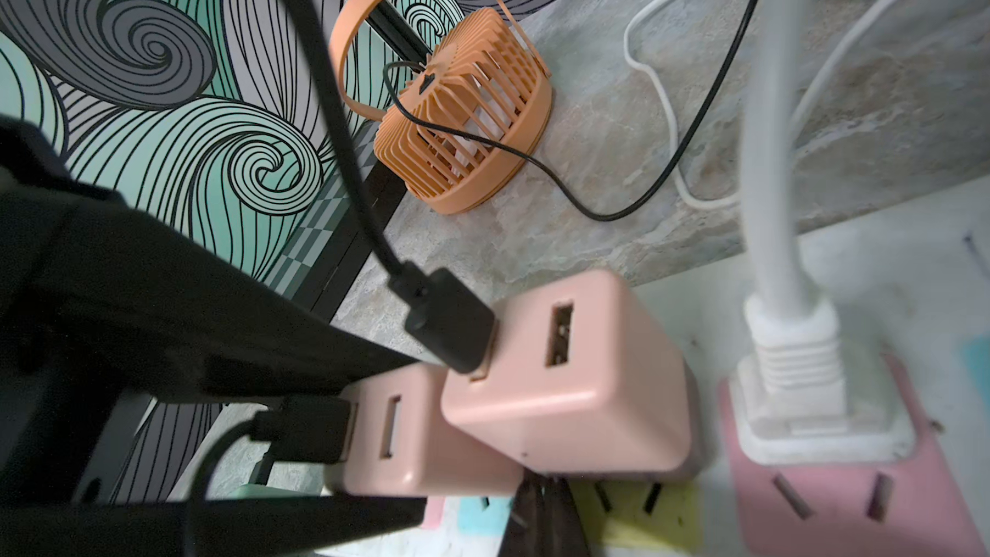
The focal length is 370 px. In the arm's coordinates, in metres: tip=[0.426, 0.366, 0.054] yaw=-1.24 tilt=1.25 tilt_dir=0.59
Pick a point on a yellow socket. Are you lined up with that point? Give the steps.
Yellow socket: pixel (644, 520)
Going straight down, the gripper lands at: (618, 527)
Offset right in the picture ~ 0.020 m
Offset up in the picture ~ -0.004 m
Picture right, in the arm's axes = (cos(yaw), sin(yaw)) = (cos(-1.24), sin(-1.24)) = (0.325, -0.946)
Picture up, in the arm's axes = (-sin(yaw), cos(yaw)) = (0.946, 0.325)
Move = offset right * picture right + offset up * picture up = 0.020 * (0.325, -0.946) + (-0.004) * (0.946, 0.325) = (0.003, -0.020) m
Goal = tip + move = (0.426, 0.366) + (0.003, -0.020) = (0.429, 0.346) m
Distance to move = sqrt(0.003**2 + (-0.020)**2) = 0.02022 m
Lined up (within 0.02 m)? 0.02022 >= 0.02, so no
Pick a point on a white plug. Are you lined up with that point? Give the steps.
White plug: pixel (810, 415)
Going straight down, the gripper lands at: (618, 527)
Offset right in the picture ~ 0.064 m
Offset up in the picture ~ 0.007 m
Picture right, in the arm's axes = (cos(yaw), sin(yaw)) = (cos(-1.24), sin(-1.24)) = (0.325, -0.946)
Picture up, in the arm's axes = (-sin(yaw), cos(yaw)) = (0.946, 0.325)
Move = offset right * picture right + offset up * picture up = 0.064 * (0.325, -0.946) + 0.007 * (0.946, 0.325) = (0.027, -0.058) m
Goal = tip + move = (0.426, 0.366) + (0.027, -0.058) = (0.453, 0.308) m
Distance to move = sqrt(0.027**2 + (-0.058)**2) = 0.064 m
Lined up (within 0.02 m)? 0.064 >= 0.02, so no
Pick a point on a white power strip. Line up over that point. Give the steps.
White power strip: pixel (855, 266)
Going straight down, the gripper lands at: (618, 527)
Offset right in the picture ~ 0.084 m
Offset up in the picture ~ 0.040 m
Picture right, in the arm's axes = (cos(yaw), sin(yaw)) = (cos(-1.24), sin(-1.24)) = (0.325, -0.946)
Picture up, in the arm's axes = (-sin(yaw), cos(yaw)) = (0.946, 0.325)
Move = offset right * picture right + offset up * picture up = 0.084 * (0.325, -0.946) + 0.040 * (0.946, 0.325) = (0.065, -0.066) m
Goal = tip + move = (0.426, 0.366) + (0.065, -0.066) = (0.491, 0.300) m
Distance to move = sqrt(0.065**2 + (-0.066)**2) = 0.093 m
Already lined up (within 0.02 m)? 0.093 >= 0.02, so no
